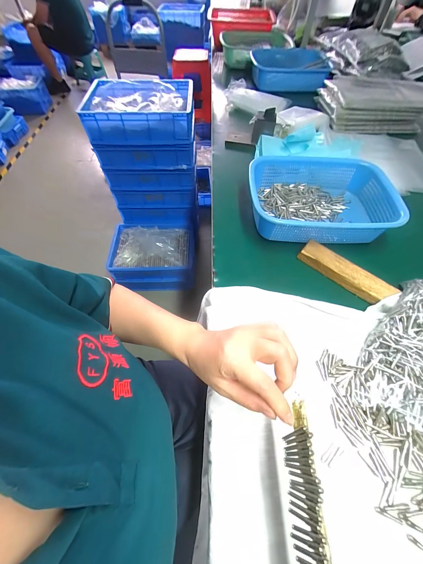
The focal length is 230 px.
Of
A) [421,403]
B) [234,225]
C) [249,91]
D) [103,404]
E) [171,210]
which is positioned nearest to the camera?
[103,404]

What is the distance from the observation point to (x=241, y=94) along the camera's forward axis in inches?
29.54

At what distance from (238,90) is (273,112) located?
0.242 m

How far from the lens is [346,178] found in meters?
0.529

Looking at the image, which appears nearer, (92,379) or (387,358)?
(92,379)

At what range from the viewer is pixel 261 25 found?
0.919 metres

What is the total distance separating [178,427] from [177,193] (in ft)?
3.243

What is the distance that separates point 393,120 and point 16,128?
269.6cm

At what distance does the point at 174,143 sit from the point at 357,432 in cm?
101.1

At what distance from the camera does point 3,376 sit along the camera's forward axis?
15.1 cm

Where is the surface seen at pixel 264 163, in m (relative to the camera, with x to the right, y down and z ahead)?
(0.115, -0.254, 0.501)

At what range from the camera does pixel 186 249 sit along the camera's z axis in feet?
3.874

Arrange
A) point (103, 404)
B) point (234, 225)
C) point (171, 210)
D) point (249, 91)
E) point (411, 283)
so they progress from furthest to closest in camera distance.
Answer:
point (171, 210)
point (249, 91)
point (234, 225)
point (411, 283)
point (103, 404)

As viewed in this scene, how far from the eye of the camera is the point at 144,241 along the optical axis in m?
1.185

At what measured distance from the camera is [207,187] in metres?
1.723

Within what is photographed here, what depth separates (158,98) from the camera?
3.013 feet

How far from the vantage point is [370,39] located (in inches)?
30.09

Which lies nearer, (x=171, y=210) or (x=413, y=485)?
(x=413, y=485)

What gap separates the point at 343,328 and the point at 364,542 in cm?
24.3

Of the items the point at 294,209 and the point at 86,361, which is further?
the point at 294,209

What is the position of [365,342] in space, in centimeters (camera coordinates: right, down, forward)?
(23.7, 9.4, 35.8)

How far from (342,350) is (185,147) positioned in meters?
0.905

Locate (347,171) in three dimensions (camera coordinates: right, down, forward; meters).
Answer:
(0.302, -0.245, 0.517)
